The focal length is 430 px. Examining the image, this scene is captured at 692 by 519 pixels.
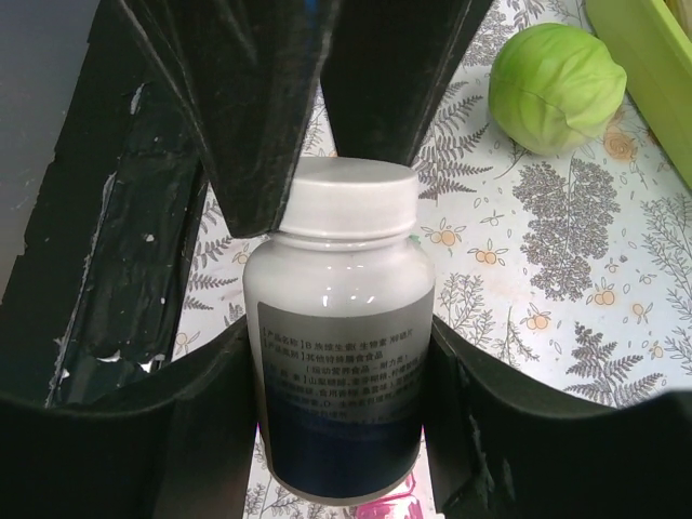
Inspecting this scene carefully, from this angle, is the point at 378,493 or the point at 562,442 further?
the point at 378,493

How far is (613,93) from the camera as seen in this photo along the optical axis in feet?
0.955

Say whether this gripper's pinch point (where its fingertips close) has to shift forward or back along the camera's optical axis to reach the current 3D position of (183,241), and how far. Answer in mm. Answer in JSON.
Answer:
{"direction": "forward", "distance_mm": 182}

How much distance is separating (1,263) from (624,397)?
47.4 cm

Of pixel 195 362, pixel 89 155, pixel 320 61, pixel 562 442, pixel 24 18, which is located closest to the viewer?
pixel 562 442

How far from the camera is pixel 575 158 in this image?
1.197ft

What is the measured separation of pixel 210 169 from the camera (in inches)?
3.71

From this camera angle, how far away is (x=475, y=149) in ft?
1.192

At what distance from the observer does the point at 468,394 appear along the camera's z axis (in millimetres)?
85

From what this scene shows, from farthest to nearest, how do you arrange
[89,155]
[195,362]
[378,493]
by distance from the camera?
[89,155] → [378,493] → [195,362]

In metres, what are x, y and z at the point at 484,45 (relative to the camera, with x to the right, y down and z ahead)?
(0.131, -0.206, 0.398)

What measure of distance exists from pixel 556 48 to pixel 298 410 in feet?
0.979

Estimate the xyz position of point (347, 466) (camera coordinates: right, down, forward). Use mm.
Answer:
(0, 52, 109)

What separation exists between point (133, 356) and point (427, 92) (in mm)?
286

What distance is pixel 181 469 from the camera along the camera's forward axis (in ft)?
0.229

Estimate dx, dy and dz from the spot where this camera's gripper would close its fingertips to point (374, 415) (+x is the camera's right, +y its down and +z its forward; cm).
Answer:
(0.8, 1.8, -4.5)

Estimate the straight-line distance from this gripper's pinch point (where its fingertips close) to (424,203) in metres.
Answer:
0.218

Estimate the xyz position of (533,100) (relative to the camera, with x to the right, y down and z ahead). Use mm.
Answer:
(132, -115, 296)

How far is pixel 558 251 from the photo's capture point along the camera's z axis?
33.8 cm

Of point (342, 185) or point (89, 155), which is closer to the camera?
point (342, 185)

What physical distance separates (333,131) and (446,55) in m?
0.039

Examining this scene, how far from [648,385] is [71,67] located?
1.771 ft

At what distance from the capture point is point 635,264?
1.107ft

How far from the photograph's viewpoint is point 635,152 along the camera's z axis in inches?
14.52

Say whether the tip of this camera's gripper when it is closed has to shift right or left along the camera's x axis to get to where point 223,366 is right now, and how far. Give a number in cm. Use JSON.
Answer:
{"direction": "left", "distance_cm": 2.6}

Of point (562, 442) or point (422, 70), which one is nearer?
point (562, 442)

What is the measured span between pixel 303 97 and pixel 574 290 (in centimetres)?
31.8
